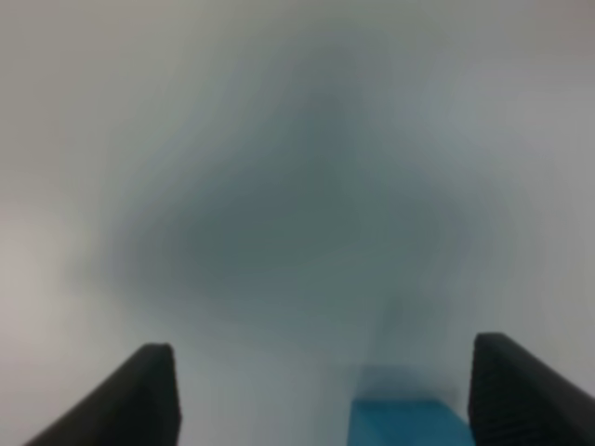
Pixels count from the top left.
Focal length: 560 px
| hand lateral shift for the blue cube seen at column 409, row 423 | Right by 4cm |
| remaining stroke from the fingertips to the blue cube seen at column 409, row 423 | 6cm |
